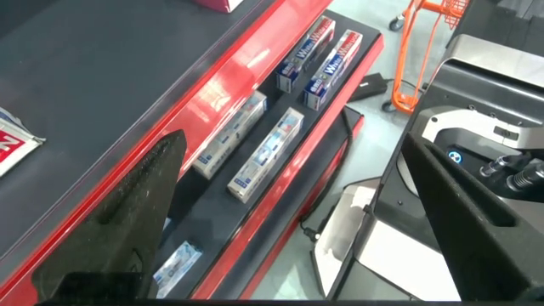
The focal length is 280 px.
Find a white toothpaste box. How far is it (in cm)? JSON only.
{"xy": [246, 179], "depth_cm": 57.2}
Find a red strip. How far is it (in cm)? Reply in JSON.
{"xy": [250, 229], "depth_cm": 60.3}
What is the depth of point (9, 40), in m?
0.222
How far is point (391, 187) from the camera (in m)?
0.340
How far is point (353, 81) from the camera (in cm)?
74.1
